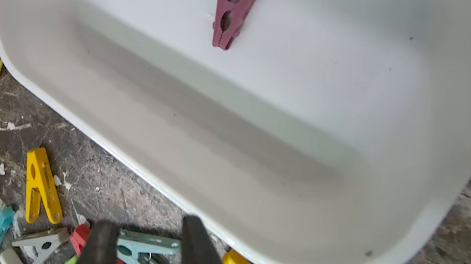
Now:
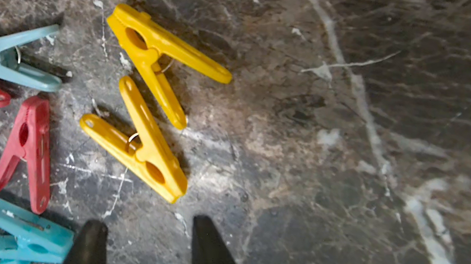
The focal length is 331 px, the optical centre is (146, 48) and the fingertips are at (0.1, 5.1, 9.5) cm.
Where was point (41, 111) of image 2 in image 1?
out of view
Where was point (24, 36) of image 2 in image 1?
[157, 248]
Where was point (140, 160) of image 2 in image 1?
out of view
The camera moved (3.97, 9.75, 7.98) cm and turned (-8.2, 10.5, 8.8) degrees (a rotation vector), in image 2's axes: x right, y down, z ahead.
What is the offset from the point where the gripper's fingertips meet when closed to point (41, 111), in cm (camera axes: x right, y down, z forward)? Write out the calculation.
Match in image 1: out of view, so can't triangulate
Depth by eye ≈ 16.4 cm
Right of the camera ≈ -5.2 cm
Down from the camera ≈ 2.9 cm
From the fingertips = (right, down, depth) - fingertips = (-5.2, 2.9, 16.4) - (0.1, 5.1, 9.5) = (-5.3, -2.2, 6.9) cm
Between the fingers? no
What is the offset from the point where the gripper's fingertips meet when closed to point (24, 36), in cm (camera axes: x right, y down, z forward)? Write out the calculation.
Match in image 1: (157, 248)
Lens distortion: small, but non-square pixels can throw off triangulation
Depth by eye ≈ 15.3 cm
Right of the camera = (x - centre x) * depth / focal length = (24 - 146) * 15.3 / 331 = -5.6 cm
Down from the camera = (y - centre y) * depth / focal length = (36 - 48) * 15.3 / 331 = -0.6 cm
From the fingertips = (right, down, depth) - fingertips = (-5.6, -0.6, 15.3) - (0.1, 5.1, 9.5) = (-5.7, -5.7, 5.8) cm
Between the fingers? no
